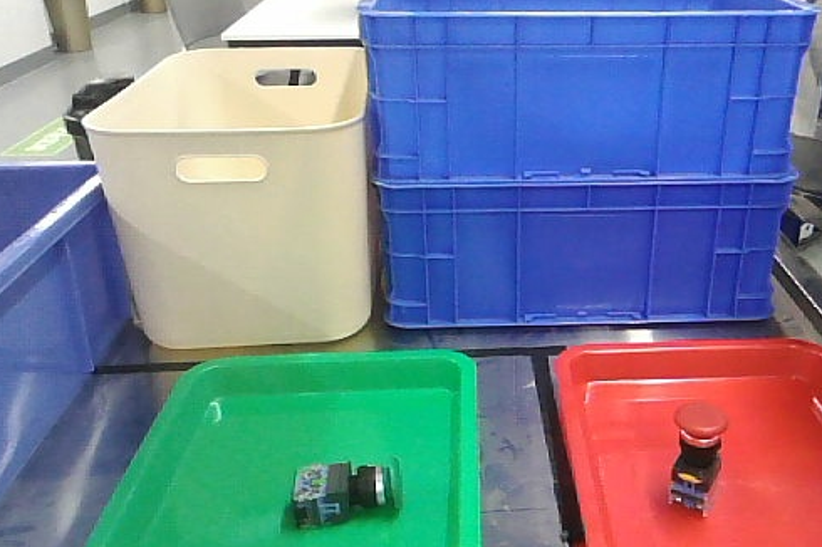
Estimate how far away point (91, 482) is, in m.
0.659
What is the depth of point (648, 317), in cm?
87.2
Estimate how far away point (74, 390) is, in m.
0.740
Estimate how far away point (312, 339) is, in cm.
83.5
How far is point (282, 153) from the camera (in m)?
0.737
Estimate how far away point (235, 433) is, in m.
0.718
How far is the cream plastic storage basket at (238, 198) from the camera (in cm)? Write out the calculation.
Edges: (106, 200), (369, 195)
True span ≈ 24.2 cm
Span in pixels = sqrt((369 - 106)^2 + (200 - 195)^2) = 263 px
Focal length ≈ 830 px
Distance = focal length * true span / span in pixels = 830 * 24.2 / 263 = 76.4 cm
